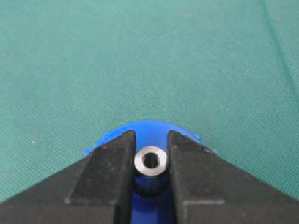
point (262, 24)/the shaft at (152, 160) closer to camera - The shaft at (152, 160).
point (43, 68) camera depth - 9.7 in.
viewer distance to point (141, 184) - 5.5 in.
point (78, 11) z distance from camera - 10.6 in.
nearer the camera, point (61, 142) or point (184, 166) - Point (184, 166).
